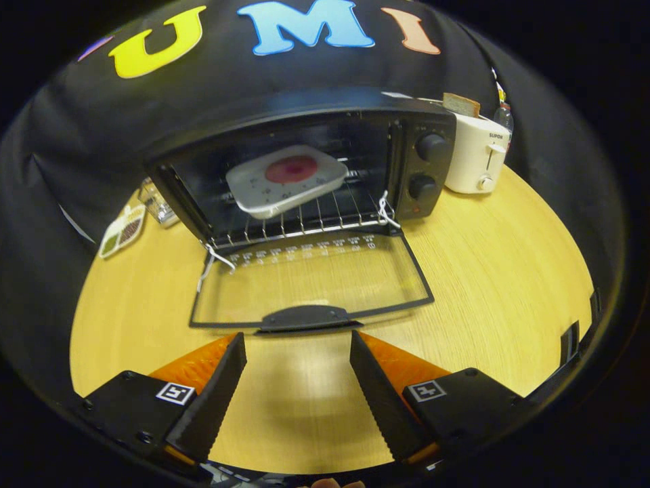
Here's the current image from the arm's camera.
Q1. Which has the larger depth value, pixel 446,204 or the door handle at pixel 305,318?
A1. pixel 446,204

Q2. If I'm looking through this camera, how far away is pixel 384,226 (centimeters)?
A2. 25.8 cm

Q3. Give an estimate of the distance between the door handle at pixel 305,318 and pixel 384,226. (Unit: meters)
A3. 0.152 m

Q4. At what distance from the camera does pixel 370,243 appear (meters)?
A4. 0.286 m

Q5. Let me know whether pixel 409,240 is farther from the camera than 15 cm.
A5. yes

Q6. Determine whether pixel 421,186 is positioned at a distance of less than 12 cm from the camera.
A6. no

